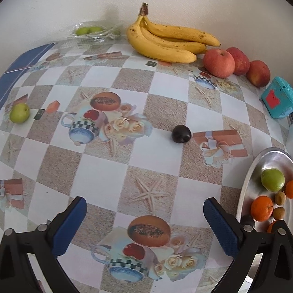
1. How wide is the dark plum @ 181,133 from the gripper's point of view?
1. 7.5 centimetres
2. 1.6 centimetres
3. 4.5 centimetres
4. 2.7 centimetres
4.
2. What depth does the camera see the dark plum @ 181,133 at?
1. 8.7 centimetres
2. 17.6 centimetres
2.
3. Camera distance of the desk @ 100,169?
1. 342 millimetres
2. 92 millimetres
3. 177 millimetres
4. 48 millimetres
3.
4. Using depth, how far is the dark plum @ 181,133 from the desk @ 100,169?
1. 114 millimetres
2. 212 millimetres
1.
